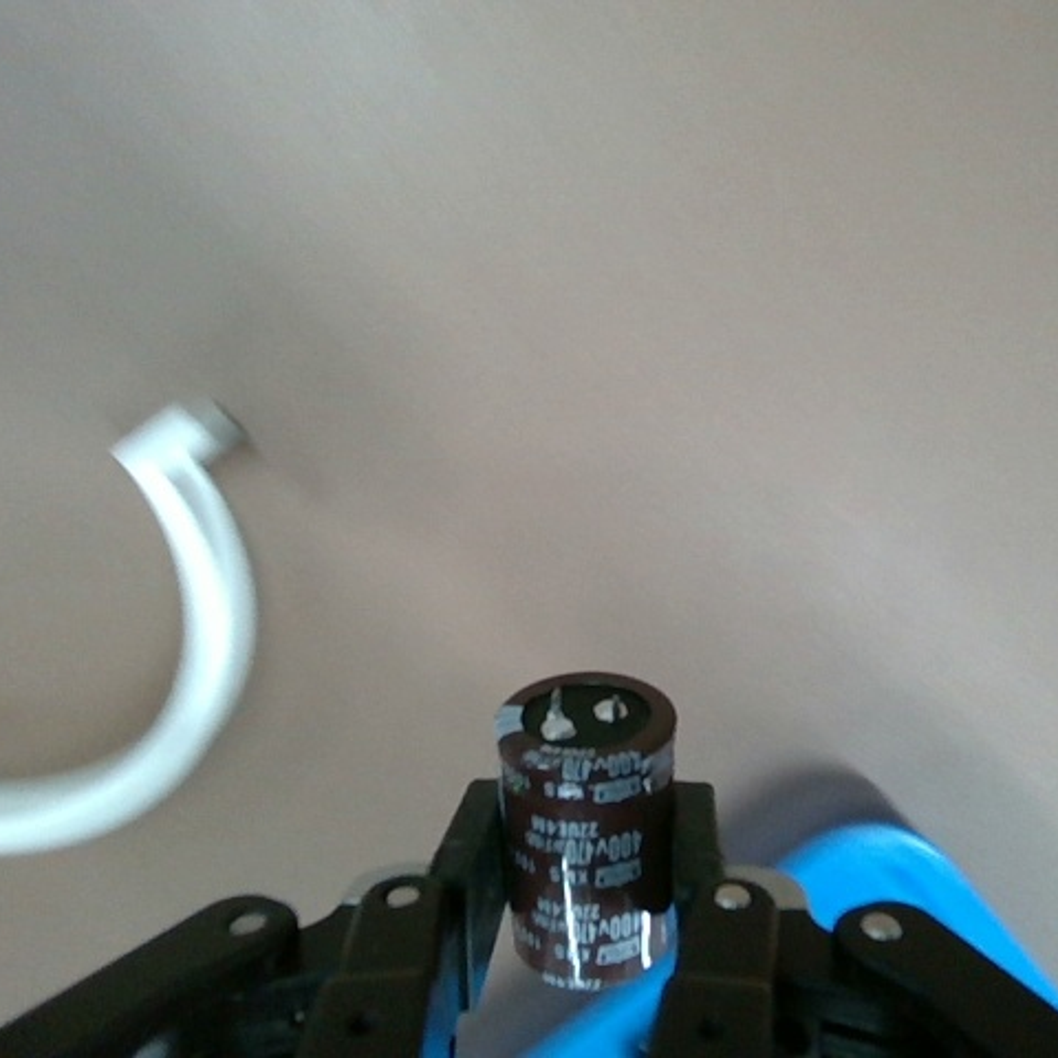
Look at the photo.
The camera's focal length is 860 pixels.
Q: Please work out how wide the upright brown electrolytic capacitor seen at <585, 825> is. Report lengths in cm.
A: 2.8 cm
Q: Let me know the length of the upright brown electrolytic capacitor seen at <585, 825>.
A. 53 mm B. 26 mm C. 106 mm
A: A.
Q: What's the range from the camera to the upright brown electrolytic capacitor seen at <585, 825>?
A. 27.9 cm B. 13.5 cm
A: B.
